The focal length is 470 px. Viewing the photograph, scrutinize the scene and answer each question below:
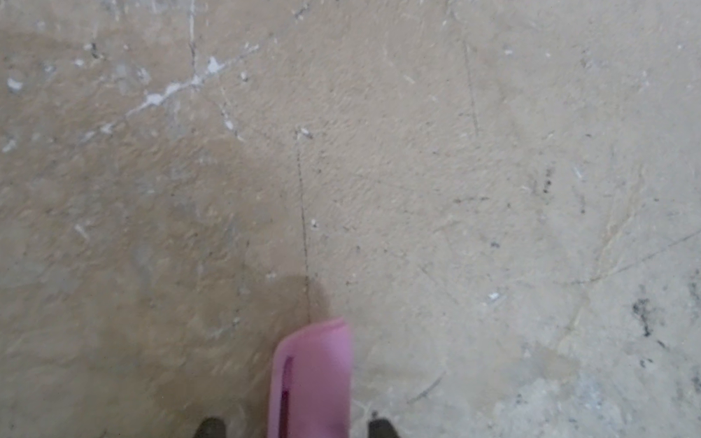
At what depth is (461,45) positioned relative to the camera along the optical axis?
136mm

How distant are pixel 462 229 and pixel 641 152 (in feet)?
0.231

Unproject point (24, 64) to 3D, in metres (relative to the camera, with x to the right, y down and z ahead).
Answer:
(-0.071, -0.031, 0.092)

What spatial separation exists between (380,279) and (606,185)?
0.257 ft

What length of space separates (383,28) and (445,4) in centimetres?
2.2

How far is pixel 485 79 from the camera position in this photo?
0.452ft

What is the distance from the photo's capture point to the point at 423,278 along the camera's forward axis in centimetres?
12.3

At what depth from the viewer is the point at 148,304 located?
0.319ft

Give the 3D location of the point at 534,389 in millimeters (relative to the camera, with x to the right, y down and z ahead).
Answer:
(46, 40, 132)

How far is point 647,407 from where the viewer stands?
0.477ft

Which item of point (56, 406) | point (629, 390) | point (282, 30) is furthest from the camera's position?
point (629, 390)

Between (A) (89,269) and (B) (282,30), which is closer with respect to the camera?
(A) (89,269)

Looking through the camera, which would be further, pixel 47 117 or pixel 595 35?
pixel 595 35

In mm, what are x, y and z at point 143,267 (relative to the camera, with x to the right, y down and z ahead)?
(-45, 10, 98)

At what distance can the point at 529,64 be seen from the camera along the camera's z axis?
144mm

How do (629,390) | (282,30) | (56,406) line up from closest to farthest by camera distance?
1. (56,406)
2. (282,30)
3. (629,390)

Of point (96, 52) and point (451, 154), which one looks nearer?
point (96, 52)

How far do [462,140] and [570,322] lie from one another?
0.055m

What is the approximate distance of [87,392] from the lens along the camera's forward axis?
3.60 inches

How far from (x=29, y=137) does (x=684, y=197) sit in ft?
0.607

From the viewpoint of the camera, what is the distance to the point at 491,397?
126mm

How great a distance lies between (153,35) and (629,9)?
0.152 m

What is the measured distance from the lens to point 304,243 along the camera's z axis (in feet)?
0.367
